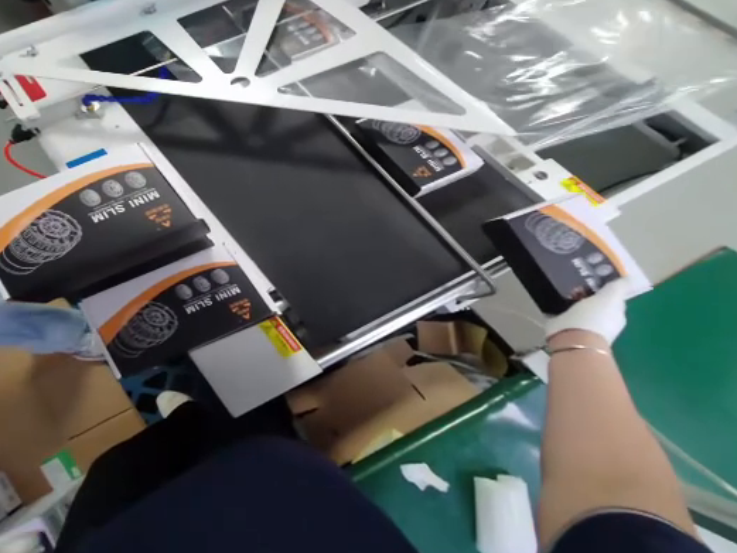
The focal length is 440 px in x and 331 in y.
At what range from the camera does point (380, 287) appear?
0.654m

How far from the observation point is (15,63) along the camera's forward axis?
52.0 cm

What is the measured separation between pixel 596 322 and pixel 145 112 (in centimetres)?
76.5

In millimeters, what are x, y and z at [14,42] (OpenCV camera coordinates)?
(-548, -480, 514)

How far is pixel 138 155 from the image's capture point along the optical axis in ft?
2.031

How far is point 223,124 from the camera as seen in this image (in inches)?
26.70

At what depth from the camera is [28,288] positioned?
31.5 cm

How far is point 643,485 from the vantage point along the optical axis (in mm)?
422

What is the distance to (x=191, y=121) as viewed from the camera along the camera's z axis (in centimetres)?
66.5

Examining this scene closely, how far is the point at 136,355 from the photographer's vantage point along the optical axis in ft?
1.366

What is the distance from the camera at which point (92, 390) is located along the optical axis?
123.1 cm

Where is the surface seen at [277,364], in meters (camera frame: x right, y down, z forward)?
(-0.129, 0.155, 0.619)

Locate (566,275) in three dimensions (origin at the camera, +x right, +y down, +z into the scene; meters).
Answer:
(0.229, -0.008, 0.615)

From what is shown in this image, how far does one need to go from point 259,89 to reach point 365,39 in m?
0.201

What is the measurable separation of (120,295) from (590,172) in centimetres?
104.6

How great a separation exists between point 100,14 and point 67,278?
0.633 m

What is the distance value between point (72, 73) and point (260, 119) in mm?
317

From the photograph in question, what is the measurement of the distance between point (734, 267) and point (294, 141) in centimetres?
76.3
